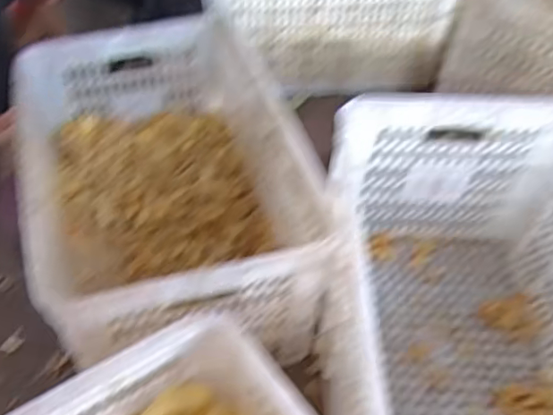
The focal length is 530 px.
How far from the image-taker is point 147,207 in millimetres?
874

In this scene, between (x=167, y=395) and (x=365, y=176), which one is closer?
(x=167, y=395)

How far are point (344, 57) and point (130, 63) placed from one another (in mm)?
494

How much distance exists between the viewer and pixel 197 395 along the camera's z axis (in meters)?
0.583

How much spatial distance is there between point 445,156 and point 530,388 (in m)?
0.362

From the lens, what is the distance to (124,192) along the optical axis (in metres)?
0.873

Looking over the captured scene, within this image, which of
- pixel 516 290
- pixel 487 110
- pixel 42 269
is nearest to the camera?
pixel 42 269

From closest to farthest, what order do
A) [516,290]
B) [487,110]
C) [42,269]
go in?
[42,269], [487,110], [516,290]

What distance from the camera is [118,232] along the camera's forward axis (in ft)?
2.734

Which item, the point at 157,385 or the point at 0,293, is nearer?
the point at 157,385

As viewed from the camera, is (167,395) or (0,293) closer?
(167,395)

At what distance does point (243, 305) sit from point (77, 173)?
1.271ft

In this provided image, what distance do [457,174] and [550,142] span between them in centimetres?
12.9

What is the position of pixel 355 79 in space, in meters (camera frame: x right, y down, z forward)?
(0.168, -0.278, 1.265)

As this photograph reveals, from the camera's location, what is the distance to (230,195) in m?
0.915

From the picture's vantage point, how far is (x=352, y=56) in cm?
122.3

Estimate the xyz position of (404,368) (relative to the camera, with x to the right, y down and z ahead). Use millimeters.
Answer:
(188, 244, 805)

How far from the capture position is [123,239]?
2.721ft

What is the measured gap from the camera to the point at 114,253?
809 millimetres

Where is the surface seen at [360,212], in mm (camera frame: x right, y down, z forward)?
(136, 13, 925)

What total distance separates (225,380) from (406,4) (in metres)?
0.884

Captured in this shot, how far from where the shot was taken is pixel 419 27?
1.195 m

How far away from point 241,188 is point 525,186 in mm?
448
